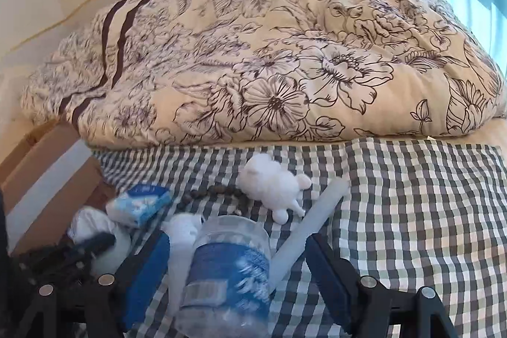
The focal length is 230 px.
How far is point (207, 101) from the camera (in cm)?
31.9
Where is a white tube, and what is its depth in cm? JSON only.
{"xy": [312, 218], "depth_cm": 21.1}
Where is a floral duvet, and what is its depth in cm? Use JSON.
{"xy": [275, 66], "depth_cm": 29.8}
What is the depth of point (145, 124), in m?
0.36
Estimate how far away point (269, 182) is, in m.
0.23
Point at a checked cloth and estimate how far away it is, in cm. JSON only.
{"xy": [405, 222], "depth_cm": 17.7}
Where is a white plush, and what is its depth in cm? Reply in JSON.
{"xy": [272, 185], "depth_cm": 22.5}
